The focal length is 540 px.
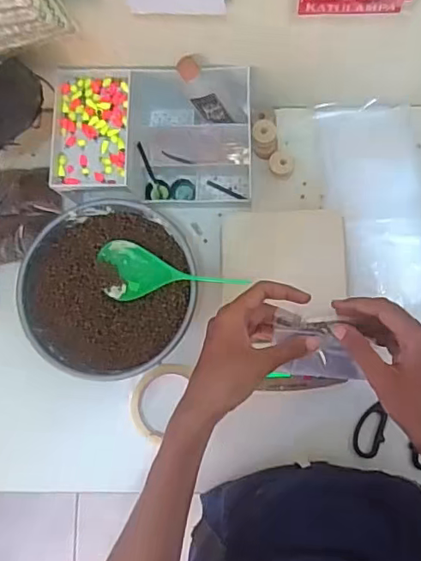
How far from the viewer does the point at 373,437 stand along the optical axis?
643mm

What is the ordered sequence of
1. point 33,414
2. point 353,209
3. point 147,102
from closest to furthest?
1. point 353,209
2. point 147,102
3. point 33,414

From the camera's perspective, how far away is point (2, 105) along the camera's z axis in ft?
2.000

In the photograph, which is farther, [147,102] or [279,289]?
[147,102]

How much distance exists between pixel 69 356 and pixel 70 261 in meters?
0.109

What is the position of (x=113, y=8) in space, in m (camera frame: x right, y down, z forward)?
(-0.094, -0.270, 0.547)

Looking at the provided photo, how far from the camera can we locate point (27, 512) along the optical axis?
68.71 inches

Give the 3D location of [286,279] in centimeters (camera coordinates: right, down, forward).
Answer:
(8.6, -0.2, 60.2)

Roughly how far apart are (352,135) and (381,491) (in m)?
0.431

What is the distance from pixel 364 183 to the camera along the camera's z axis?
680mm

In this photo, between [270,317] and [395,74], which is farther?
[395,74]

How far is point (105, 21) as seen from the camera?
56.4 centimetres

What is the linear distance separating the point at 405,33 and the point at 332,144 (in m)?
0.180

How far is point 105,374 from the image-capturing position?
0.607m

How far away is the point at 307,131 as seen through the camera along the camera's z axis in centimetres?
70.5

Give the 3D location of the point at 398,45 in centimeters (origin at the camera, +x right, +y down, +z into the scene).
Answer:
(20.1, -25.1, 56.0)

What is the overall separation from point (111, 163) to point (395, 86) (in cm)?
38.3

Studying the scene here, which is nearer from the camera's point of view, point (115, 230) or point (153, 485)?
point (153, 485)

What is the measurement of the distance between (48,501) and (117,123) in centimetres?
148.2

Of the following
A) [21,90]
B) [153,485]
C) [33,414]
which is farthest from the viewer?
[33,414]

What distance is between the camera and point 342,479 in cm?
53.6

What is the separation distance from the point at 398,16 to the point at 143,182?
35.4cm

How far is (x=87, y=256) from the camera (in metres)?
0.648
